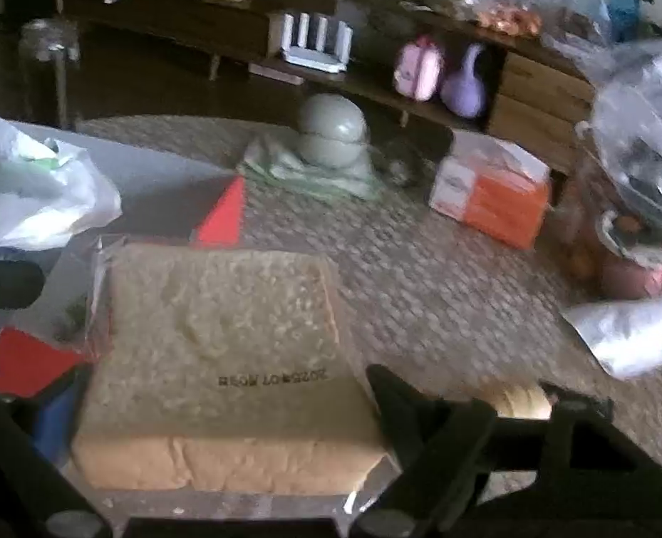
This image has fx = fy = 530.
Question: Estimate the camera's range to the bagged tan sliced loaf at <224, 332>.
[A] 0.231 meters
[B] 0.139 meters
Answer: B

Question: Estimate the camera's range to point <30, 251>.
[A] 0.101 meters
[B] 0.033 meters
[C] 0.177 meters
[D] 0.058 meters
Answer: C

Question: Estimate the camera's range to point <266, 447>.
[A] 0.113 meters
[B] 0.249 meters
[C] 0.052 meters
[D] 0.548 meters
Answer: A

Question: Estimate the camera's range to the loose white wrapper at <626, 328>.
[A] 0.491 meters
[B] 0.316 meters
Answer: A

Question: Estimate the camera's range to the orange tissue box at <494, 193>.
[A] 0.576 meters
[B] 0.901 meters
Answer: A

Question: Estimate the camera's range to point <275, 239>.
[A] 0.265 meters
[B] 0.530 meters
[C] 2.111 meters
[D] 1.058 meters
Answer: B

